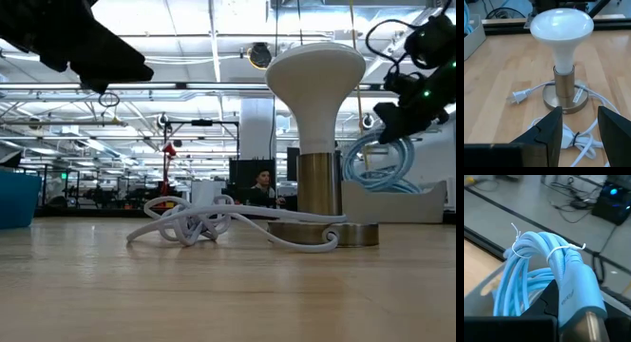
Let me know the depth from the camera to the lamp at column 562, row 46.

8 in.

